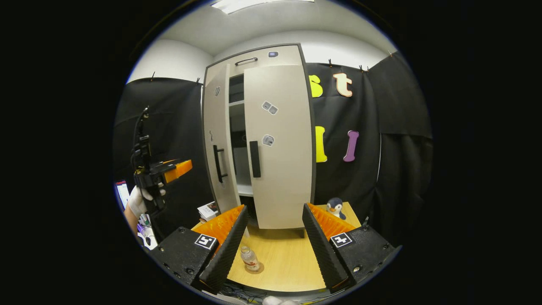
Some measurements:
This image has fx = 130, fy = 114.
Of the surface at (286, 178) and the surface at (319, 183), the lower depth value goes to the surface at (286, 178).
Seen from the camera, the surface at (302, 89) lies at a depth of 0.390 m.
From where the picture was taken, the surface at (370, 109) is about 0.754 m away.
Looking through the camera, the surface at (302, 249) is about 0.503 m away.
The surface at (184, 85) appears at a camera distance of 0.813 m.
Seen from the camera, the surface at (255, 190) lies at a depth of 0.500 m.
